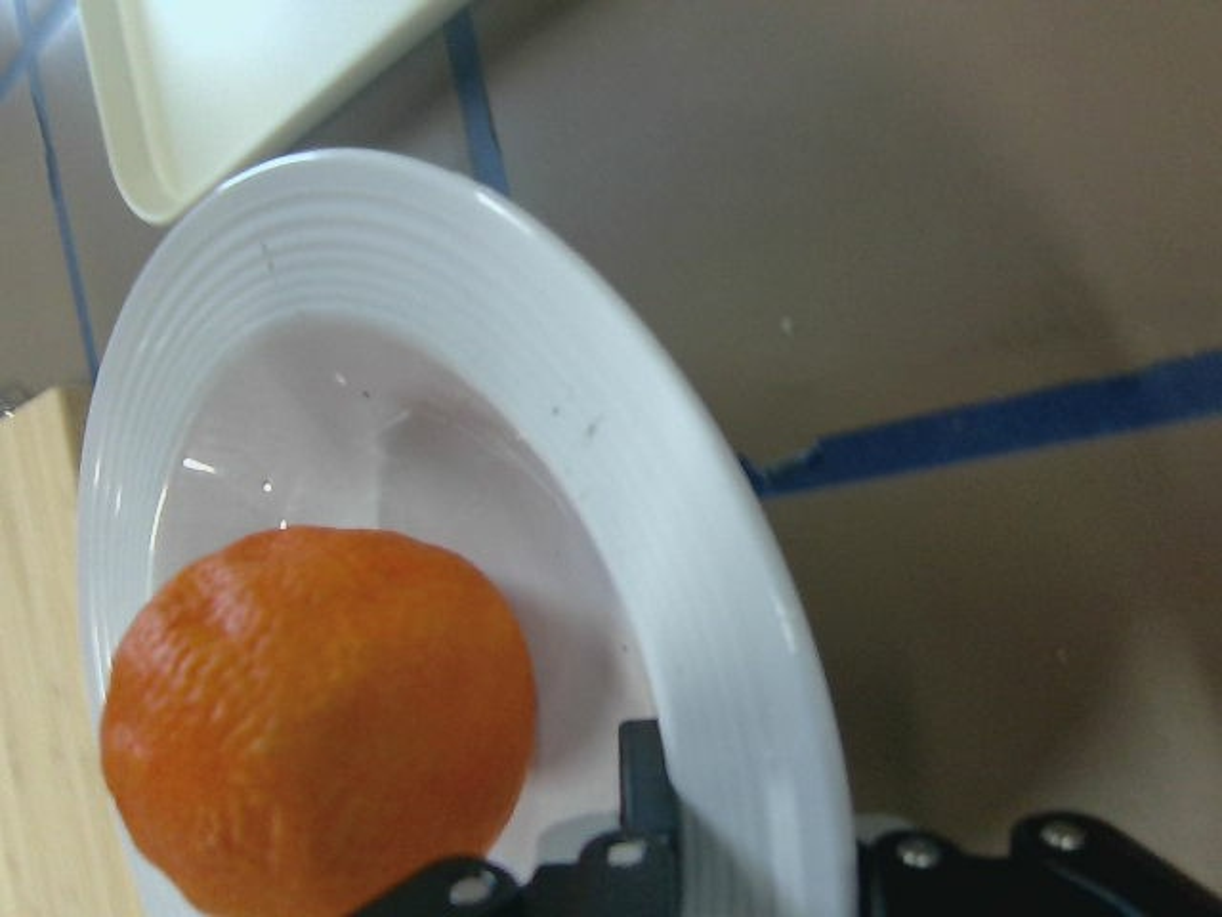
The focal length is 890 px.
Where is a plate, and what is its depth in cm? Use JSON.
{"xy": [358, 342], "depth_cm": 15.6}
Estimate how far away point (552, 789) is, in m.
0.17
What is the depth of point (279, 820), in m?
0.12
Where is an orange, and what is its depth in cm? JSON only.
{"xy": [319, 715], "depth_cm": 13.0}
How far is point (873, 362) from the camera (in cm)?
17.0
